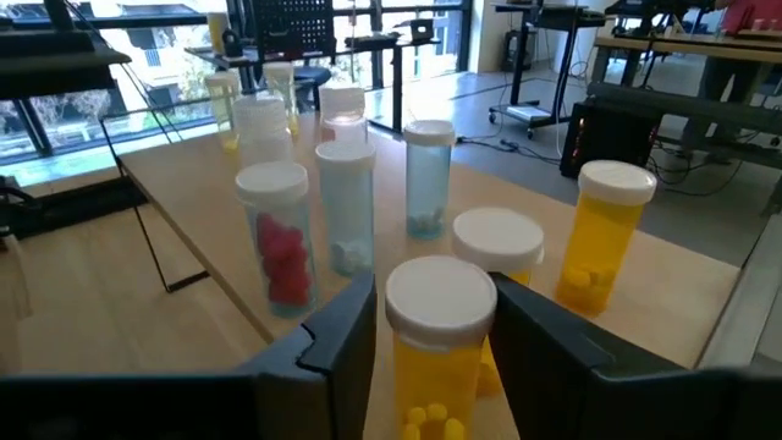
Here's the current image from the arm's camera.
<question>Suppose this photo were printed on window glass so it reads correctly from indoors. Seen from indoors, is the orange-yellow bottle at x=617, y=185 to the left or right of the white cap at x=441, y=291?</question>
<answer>Right.</answer>
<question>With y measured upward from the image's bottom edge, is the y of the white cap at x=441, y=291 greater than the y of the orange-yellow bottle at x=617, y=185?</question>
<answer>No.</answer>
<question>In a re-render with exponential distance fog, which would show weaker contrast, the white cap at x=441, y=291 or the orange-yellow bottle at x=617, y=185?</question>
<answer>The orange-yellow bottle.</answer>
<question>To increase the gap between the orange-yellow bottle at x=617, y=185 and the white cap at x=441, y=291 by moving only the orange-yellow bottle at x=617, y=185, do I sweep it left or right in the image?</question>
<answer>Right.</answer>
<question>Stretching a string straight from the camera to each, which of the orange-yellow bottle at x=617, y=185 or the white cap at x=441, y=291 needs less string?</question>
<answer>The white cap.</answer>
